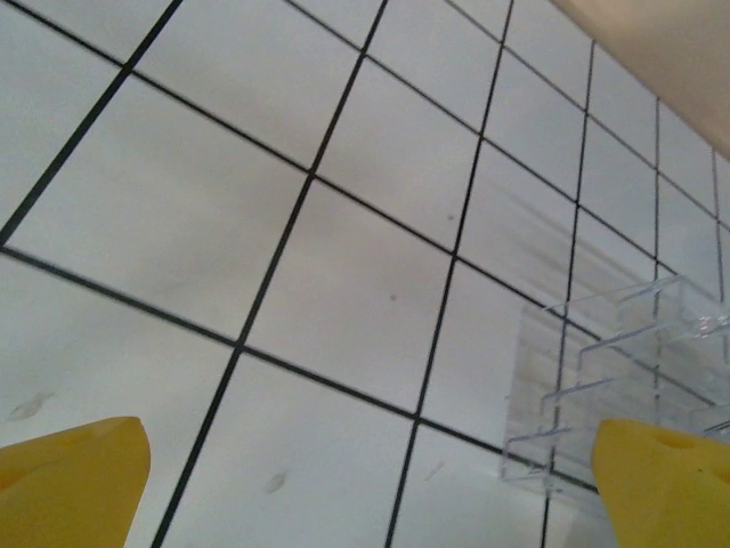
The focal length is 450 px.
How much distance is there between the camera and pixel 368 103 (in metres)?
0.28

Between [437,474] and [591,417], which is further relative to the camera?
[591,417]

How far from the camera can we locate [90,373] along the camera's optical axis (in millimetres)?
173

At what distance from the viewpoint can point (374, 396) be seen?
22.7 cm

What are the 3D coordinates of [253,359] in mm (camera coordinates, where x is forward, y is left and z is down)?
(203, 49, 37)

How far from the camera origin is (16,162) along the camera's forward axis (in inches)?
7.07

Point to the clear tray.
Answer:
[616, 389]

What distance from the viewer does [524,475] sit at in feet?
0.84

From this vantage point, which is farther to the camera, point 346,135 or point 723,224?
point 723,224

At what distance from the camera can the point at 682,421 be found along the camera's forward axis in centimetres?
34.1

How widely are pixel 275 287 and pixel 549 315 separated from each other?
0.19 m

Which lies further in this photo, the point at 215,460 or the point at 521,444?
the point at 521,444

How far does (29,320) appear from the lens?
0.17m

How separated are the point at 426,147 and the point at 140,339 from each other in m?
0.20

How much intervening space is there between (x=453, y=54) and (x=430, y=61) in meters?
0.03

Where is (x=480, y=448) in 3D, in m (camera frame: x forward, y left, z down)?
(0.248, -0.065, 0.095)

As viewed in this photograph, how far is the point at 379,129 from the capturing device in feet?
0.90

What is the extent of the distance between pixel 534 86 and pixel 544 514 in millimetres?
313
